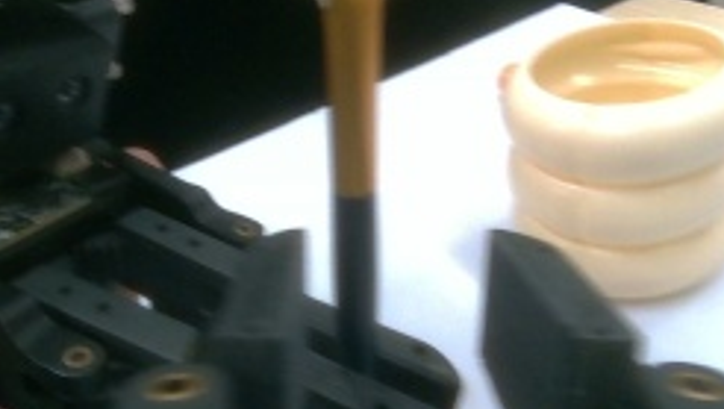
Q: Work out how far the cream ringed holder at <631, 151> is from the camera's viewpoint. I need it in millimetres. Number only.
A: 244
Q: Out of the spot at pixel <690, 69> and the spot at pixel <310, 328>, which is closer in?
A: spot at pixel <310, 328>
Q: Give the 3D distance separating the spot at pixel <651, 192> and the cream ringed holder at <631, 151>. I need it in millimetres. Number only.
A: 24
Q: What's the z-distance of the spot at pixel <522, 75> from the camera? I need it in millimetres. Number only.
A: 285
Q: The spot at pixel <145, 175> — depth? I need it in millimetres. Number only.
A: 172
Q: What depth does the camera see the spot at pixel <651, 192> at? I need it in millimetres. Number only.
A: 256
Q: camera to the spot at pixel <534, 328> distance pls
I need it in millimetres. Number only.
A: 83
Q: From the camera, how far is the spot at pixel <316, 260>? I need it in millimetres. Number only.
A: 368
